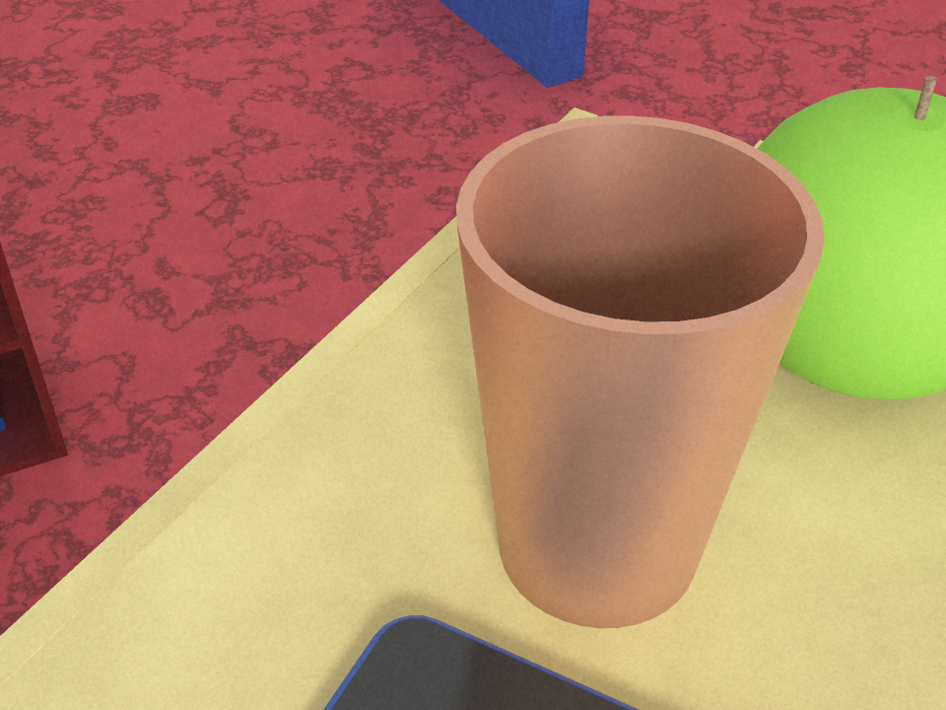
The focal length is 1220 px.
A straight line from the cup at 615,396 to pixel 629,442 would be 1.2 centimeters long.
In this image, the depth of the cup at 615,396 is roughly 20.6 centimeters.
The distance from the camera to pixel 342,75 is 261.4 centimeters.
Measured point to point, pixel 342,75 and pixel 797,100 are 96.7 centimeters apart.
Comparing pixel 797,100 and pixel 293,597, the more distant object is pixel 797,100.
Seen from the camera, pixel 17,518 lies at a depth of 170.9 centimeters.
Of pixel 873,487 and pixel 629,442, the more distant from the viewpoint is pixel 873,487.
